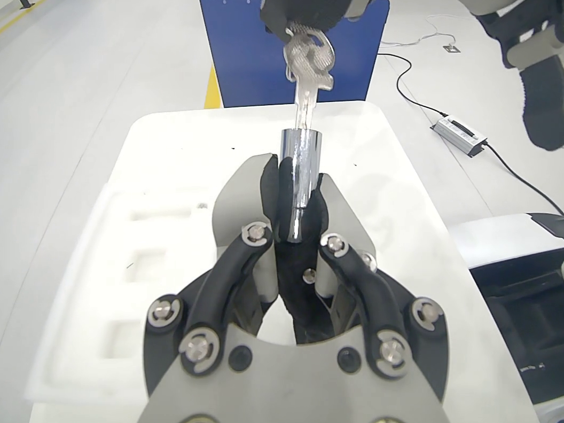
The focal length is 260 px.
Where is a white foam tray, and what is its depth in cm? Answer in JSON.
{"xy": [141, 245], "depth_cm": 36.5}
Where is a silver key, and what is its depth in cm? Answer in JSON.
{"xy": [310, 62], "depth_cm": 11.8}
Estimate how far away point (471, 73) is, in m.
2.020
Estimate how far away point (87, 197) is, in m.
1.159
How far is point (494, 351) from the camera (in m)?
0.314
